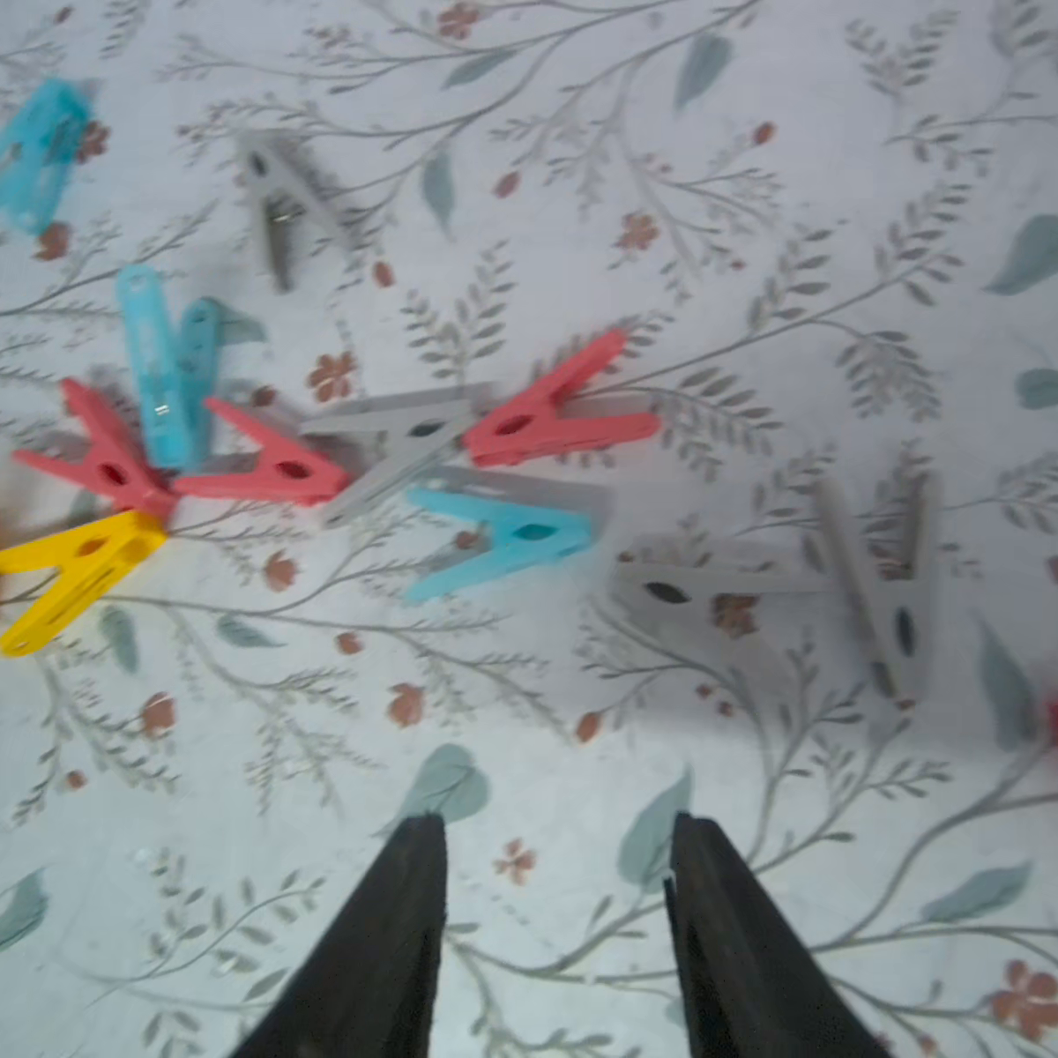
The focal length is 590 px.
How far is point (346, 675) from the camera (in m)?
0.175
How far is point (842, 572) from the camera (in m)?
0.163
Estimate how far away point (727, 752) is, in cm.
15.8
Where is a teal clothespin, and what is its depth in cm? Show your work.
Pixel: (18, 174)
Endpoints: (2, 208), (52, 78)
Size in the image = √((52 - 2)² + (208 - 78)²) = 139 px
Physical size ≈ 4.8 cm
Distance = focal length × physical size / size in the image = 590 × 4.8 / 139 = 20.4 cm
